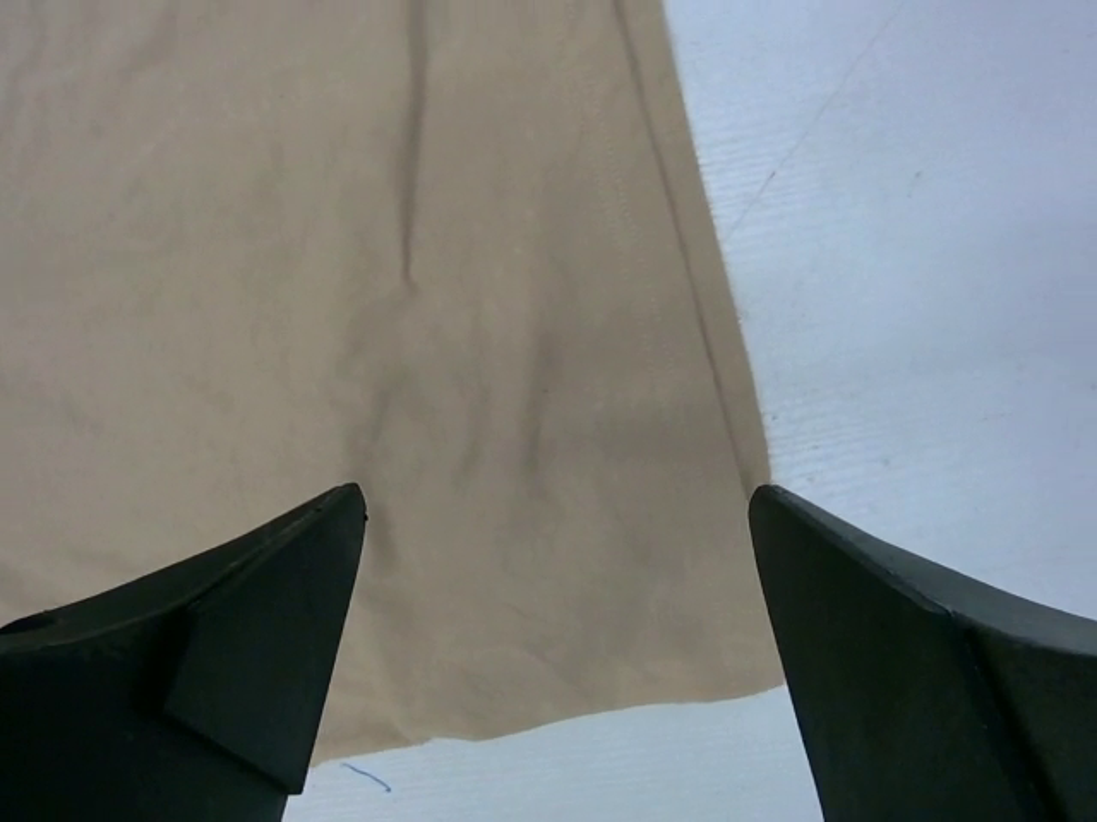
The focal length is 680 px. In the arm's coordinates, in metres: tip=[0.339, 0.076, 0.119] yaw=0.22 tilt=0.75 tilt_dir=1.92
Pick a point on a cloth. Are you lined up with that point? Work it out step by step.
Cloth: pixel (379, 343)
Where the gripper would land, going straight down: (593, 431)
Gap right in the picture ≈ -0.081 m
Gap up in the picture ≈ 0.032 m
Picture right, in the arm's axes = (cos(yaw), sin(yaw)) = (cos(0.22), sin(0.22)) = (0.976, 0.218)
Picture up, in the arm's axes = (-sin(yaw), cos(yaw)) = (-0.218, 0.976)
Move = gap right × picture right + gap up × picture up = -0.081 × (0.976, 0.218) + 0.032 × (-0.218, 0.976) = (-0.086, 0.014) m
Goal = tip + move = (0.339, 0.076) + (-0.086, 0.014) = (0.253, 0.090) m
Distance to move = √((-0.086)² + 0.014²) = 0.087 m
Lined up (within 0.02 m)? 0.087 ≥ 0.02, so no
